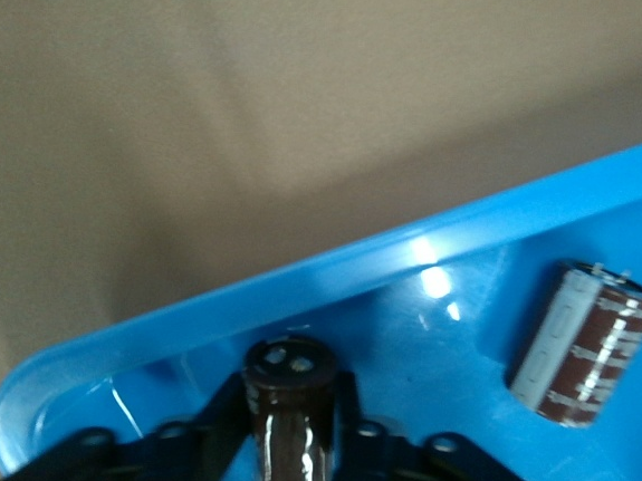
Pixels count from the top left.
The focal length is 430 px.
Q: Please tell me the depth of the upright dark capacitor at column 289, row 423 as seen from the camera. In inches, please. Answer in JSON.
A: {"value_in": 5.0}
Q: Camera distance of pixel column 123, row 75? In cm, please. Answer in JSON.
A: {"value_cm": 12.1}
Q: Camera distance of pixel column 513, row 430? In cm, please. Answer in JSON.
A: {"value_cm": 16.6}
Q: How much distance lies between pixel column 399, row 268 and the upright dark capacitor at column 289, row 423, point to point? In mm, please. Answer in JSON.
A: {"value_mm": 60}
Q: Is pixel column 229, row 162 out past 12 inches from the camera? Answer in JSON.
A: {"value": false}
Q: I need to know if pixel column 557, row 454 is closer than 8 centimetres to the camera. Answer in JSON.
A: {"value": false}
